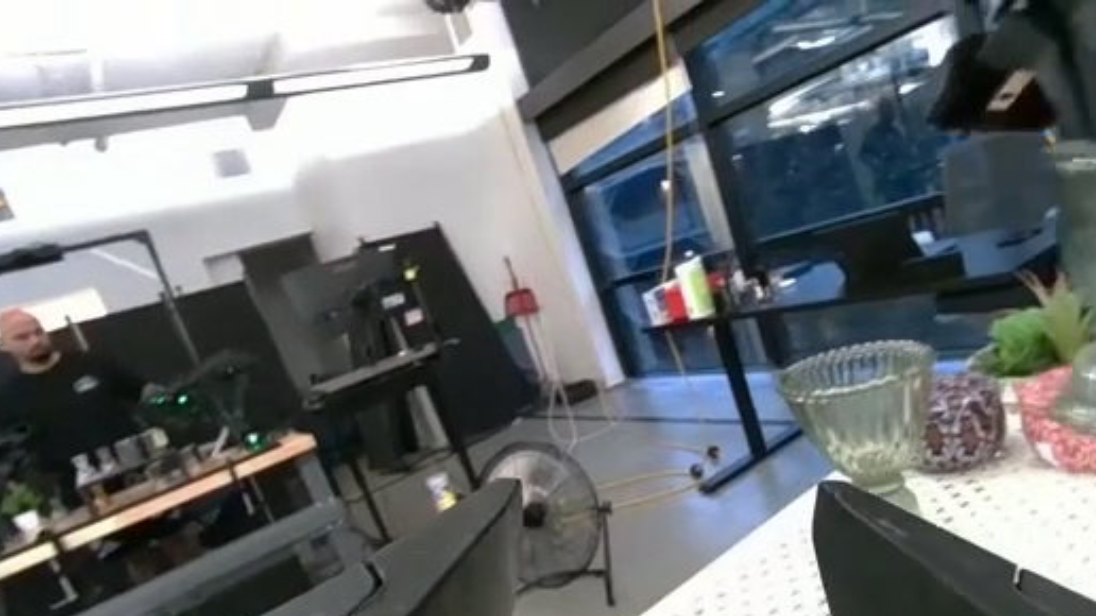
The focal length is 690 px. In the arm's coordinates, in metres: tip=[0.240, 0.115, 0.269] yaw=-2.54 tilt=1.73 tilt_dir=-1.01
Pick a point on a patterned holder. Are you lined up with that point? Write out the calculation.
Patterned holder: pixel (967, 421)
Where the gripper would land, going straight down: below the image
Gap right in the image: about 0.159 m
Gap up in the image: about 0.241 m
Image right, in the arm's axes = (cos(yaw), sin(yaw)) = (cos(-2.54), sin(-2.54)) = (-0.824, -0.566)
Image up, in the arm's axes = (-sin(yaw), cos(yaw)) = (0.566, -0.824)
Move = gap right * image right + gap up * image up = 0.159 * (-0.824, -0.566) + 0.241 * (0.566, -0.824) = (0.005, -0.289) m
Goal = tip + move = (0.240, 0.115) + (0.005, -0.289) = (0.245, -0.174) m
Length of the move = sqrt(0.005^2 + (-0.289)^2) = 0.289 m
Lined up (within 0.02 m)? 0.289 >= 0.02, so no
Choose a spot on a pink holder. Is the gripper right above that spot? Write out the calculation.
Pink holder: pixel (1060, 449)
Where the gripper would land, going straight down: below the image
Gap right in the image: about 0.187 m
Gap up in the image: about 0.210 m
Image right, in the arm's axes = (cos(yaw), sin(yaw)) = (cos(-2.54), sin(-2.54)) = (-0.824, -0.566)
Image up, in the arm's axes = (-sin(yaw), cos(yaw)) = (0.566, -0.824)
Move = gap right * image right + gap up * image up = 0.187 * (-0.824, -0.566) + 0.210 * (0.566, -0.824) = (-0.035, -0.279) m
Goal = tip + move = (0.240, 0.115) + (-0.035, -0.279) = (0.205, -0.164) m
Length of the move = sqrt((-0.035)^2 + (-0.279)^2) = 0.281 m
Lined up (within 0.02 m)? 0.281 >= 0.02, so no
